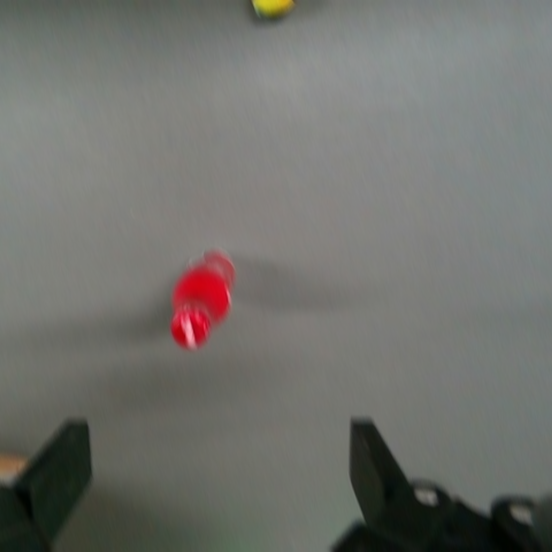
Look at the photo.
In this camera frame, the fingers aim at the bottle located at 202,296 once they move up.
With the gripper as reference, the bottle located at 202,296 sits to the left.
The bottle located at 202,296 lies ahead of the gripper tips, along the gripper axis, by 0.201 meters.
